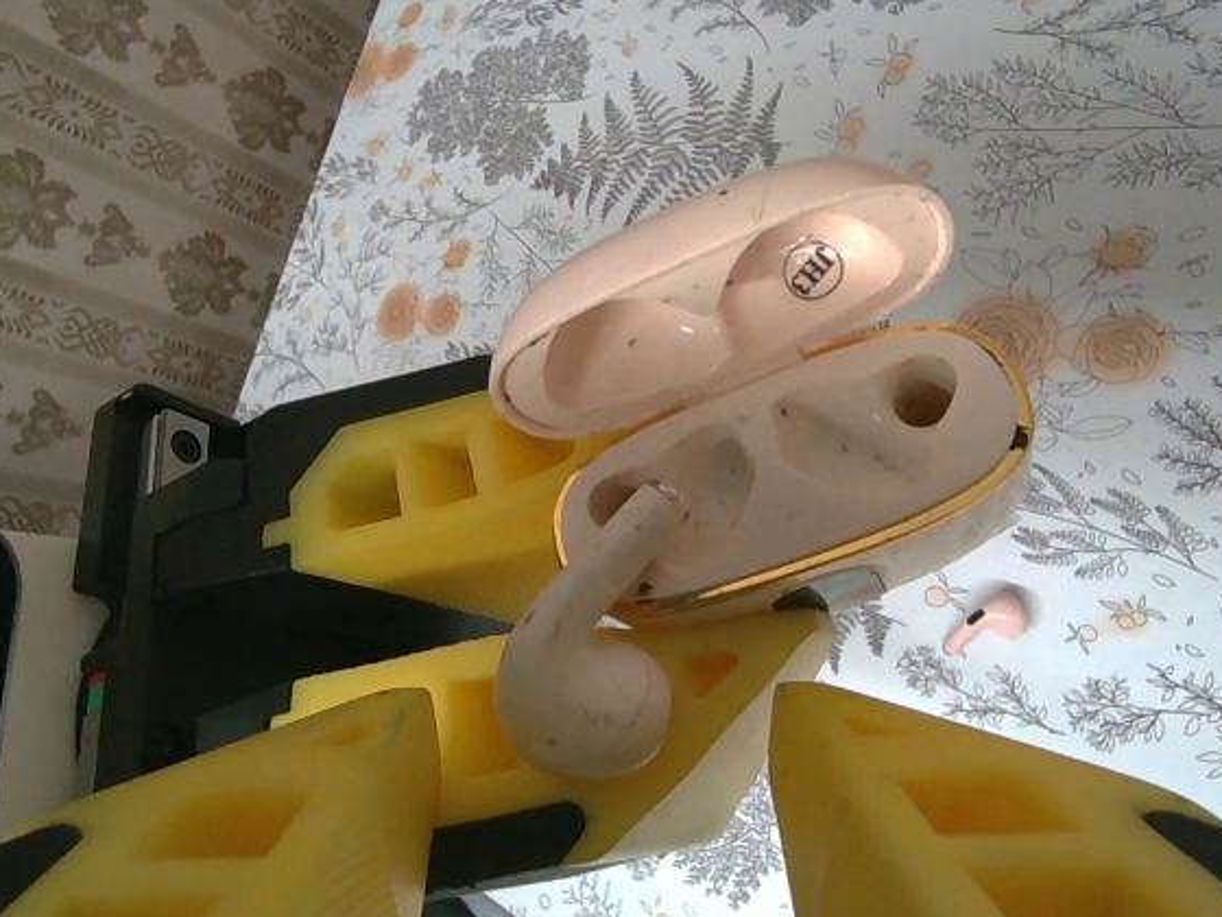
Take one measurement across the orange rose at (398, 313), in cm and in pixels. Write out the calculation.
Actual size: about 4.0 cm
Endpoints: (391, 342), (406, 282)
Size in the image = sqrt((406 - 391)^2 + (342 - 282)^2) = 62 px
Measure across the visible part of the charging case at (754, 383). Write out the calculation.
Actual size: about 5.0 cm
Endpoints: (676, 206), (852, 603)
Size in the image = sqrt((852 - 676)^2 + (603 - 206)^2) = 434 px
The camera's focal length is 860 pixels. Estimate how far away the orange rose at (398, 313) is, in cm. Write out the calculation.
Depth = focal length * actual size / size in the image = 860 * 4.0 / 62 = 55.5 cm
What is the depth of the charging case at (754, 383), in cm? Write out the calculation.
Depth = focal length * actual size / size in the image = 860 * 5.0 / 434 = 9.9 cm
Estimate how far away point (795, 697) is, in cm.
8.5
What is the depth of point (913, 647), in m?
0.331
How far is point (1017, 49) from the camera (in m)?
0.366
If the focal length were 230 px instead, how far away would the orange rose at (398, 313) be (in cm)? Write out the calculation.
Depth = focal length * actual size / size in the image = 230 * 4.0 / 62 = 14.8 cm
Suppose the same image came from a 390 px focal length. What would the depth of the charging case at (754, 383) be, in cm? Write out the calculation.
Depth = focal length * actual size / size in the image = 390 * 5.0 / 434 = 4.5 cm
